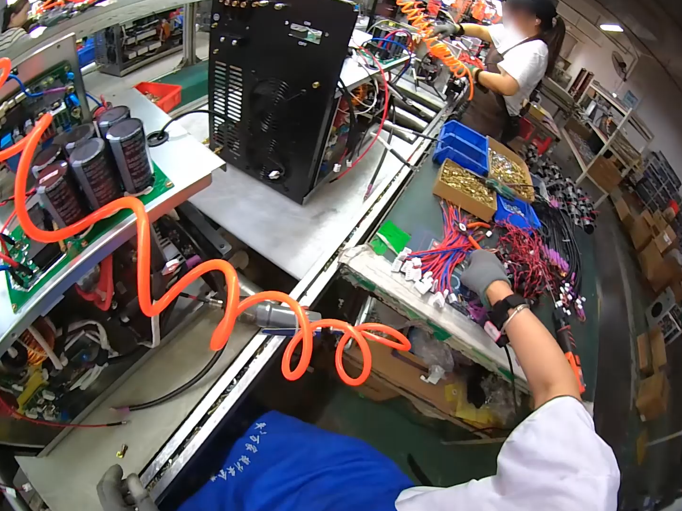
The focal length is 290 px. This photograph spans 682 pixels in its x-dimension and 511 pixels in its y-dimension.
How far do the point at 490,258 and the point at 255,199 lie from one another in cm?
47.3

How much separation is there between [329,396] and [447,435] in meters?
0.545

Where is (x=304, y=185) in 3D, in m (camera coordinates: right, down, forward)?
(-0.072, -0.138, 0.560)

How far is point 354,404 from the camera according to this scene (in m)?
1.027

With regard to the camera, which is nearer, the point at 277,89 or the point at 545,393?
the point at 545,393

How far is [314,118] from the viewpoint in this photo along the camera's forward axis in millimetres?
428

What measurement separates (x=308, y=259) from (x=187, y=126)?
0.510 meters

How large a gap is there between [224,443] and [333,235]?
0.451 metres

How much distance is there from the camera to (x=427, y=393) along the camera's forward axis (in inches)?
31.83

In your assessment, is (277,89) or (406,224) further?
(406,224)

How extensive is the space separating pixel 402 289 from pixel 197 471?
489 mm

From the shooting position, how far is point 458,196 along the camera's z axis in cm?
68.2

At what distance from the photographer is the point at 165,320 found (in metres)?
0.367

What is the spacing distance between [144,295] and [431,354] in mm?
766

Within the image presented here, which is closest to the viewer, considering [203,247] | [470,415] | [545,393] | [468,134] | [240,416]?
[545,393]

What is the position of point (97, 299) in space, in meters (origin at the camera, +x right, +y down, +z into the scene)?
(-0.250, 0.047, 0.221)

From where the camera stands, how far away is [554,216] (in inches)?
32.59

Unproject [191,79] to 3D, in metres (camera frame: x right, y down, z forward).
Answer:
(-0.542, -0.649, 0.829)

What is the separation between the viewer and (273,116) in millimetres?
456

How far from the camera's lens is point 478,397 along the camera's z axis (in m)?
0.778

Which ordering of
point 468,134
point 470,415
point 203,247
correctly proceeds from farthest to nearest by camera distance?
1. point 468,134
2. point 470,415
3. point 203,247

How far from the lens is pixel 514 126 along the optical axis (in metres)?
1.093
